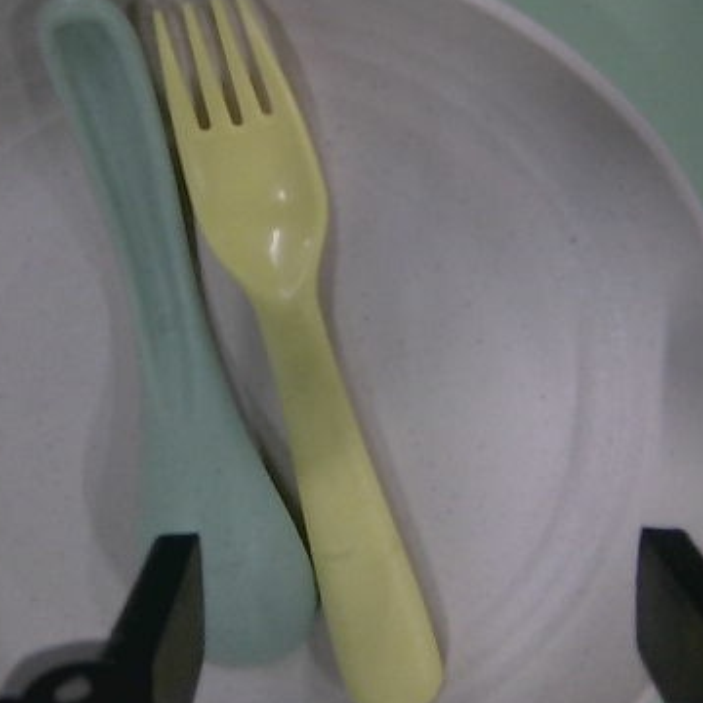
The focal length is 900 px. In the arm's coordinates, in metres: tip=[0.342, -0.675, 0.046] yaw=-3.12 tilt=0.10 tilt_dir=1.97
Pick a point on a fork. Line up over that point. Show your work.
Fork: at (243, 145)
Spot straight below the gripper: (400, 481)
Error right in the image ≈ -0.029 m
Error up in the image ≈ 0.075 m
Image right, in the arm's axes = (cos(yaw), sin(yaw)) = (cos(-3.12), sin(-3.12)) = (-1.000, -0.022)
Image up, in the arm's axes = (-sin(yaw), cos(yaw)) = (0.022, -1.000)
Move = error right × image right + error up × image up = -0.029 × (-1.000, -0.022) + 0.075 × (0.022, -1.000) = (0.031, -0.074) m
Target = tip + move = (0.342, -0.675) + (0.031, -0.074) = (0.373, -0.749) m
Distance to move = √(0.031² + (-0.074)²) = 0.080 m
Lined up before the move (within 0.02 m)? 0.080 ≥ 0.02, so no
